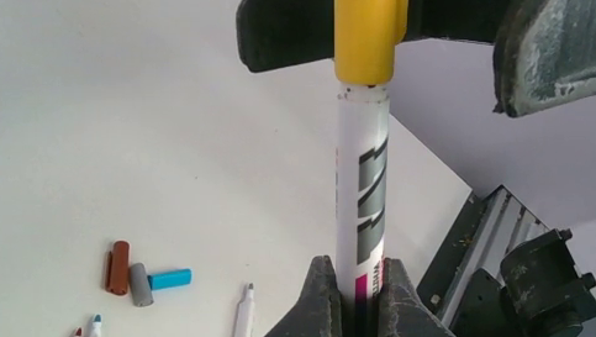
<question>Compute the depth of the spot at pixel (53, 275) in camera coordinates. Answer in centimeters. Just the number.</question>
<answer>37.6</answer>
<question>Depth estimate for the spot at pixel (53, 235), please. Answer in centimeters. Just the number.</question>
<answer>39.6</answer>
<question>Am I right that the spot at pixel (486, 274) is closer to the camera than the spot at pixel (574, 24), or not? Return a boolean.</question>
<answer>False</answer>
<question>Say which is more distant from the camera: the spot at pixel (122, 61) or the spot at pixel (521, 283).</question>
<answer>spot at pixel (122, 61)</answer>
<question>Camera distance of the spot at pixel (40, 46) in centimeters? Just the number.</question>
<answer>51.2</answer>
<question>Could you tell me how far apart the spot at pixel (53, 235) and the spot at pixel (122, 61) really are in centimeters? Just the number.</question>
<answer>21.5</answer>
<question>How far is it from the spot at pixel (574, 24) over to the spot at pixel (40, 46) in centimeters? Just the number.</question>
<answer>51.5</answer>
